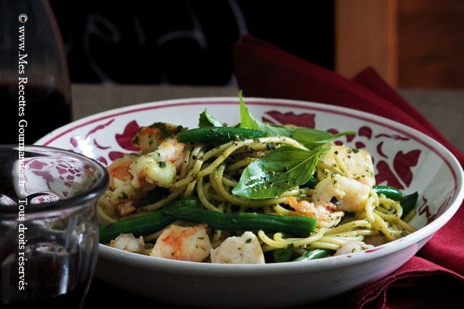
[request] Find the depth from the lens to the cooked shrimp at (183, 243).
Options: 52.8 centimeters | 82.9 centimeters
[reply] 52.8 centimeters
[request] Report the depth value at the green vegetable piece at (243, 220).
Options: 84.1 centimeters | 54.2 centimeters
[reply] 54.2 centimeters
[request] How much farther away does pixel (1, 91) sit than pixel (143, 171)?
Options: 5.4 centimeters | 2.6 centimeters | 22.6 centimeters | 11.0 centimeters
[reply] 11.0 centimeters
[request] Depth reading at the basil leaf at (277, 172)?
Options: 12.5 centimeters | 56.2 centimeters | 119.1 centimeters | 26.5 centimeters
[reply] 56.2 centimeters
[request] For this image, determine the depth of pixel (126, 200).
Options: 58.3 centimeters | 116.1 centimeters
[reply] 58.3 centimeters
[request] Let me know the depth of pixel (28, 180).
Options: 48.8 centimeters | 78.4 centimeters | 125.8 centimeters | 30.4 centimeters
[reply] 48.8 centimeters
